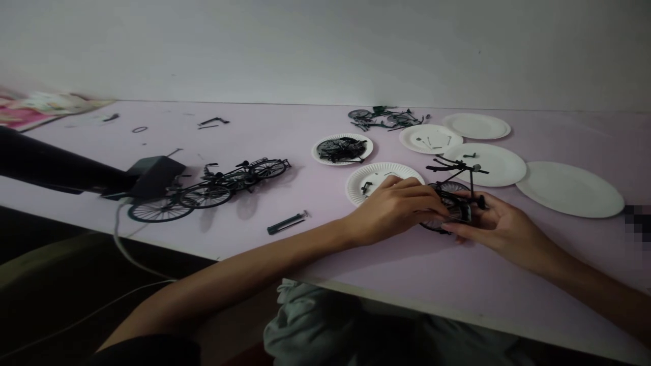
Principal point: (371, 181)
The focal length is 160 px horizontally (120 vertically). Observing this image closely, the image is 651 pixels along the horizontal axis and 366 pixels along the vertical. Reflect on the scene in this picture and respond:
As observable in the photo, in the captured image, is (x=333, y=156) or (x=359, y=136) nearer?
(x=333, y=156)

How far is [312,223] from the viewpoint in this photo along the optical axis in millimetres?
274

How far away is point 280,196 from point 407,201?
0.266m

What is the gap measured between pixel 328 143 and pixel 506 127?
46.6 centimetres

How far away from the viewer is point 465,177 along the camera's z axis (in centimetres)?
31.9

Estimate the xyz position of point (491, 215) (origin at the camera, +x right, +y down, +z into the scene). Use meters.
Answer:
(0.162, 0.061, 0.218)

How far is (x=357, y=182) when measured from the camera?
1.046 ft

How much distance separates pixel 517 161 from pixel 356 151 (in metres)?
0.344

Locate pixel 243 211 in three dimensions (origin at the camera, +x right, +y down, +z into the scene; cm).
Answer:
(-24.5, 7.6, 30.7)

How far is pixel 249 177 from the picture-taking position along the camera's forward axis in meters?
0.318

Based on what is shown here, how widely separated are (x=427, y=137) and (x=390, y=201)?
323mm

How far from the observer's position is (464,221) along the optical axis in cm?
22.1

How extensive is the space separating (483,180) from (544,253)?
17.8cm

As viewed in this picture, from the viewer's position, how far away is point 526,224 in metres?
0.187

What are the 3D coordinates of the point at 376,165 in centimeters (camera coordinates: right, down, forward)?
(0.9, -4.3, 34.4)

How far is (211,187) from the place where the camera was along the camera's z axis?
0.999 feet

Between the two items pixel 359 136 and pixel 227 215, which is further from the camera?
pixel 359 136

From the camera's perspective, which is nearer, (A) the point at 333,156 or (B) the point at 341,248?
(B) the point at 341,248

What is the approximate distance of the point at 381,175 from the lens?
13.32 inches

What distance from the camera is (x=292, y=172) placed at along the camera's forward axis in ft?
1.214

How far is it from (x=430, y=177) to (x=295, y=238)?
268 millimetres

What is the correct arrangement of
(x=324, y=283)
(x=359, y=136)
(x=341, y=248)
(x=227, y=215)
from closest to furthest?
(x=341, y=248) → (x=324, y=283) → (x=227, y=215) → (x=359, y=136)

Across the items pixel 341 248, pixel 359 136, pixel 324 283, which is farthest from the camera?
pixel 359 136
